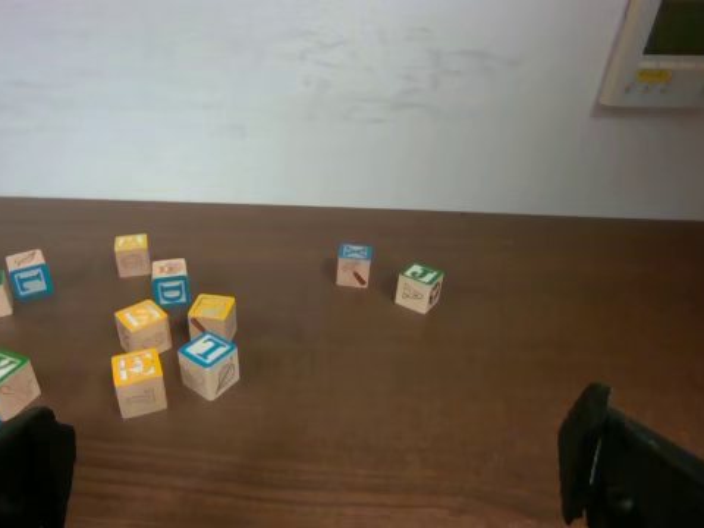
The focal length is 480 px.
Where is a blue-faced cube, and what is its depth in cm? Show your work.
Pixel: (27, 266)
Edge pixels: (23, 252), (34, 296)
Apparent size = sqrt((34 - 23)^2 + (296 - 252)^2) = 45 px
Real size ≈ 4.2 cm
Depth = focal length * real size / apparent size = 480 * 4.2 / 45 = 44.8 cm
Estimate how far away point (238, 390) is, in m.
0.338
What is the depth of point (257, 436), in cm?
30.4
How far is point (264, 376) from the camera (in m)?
0.351
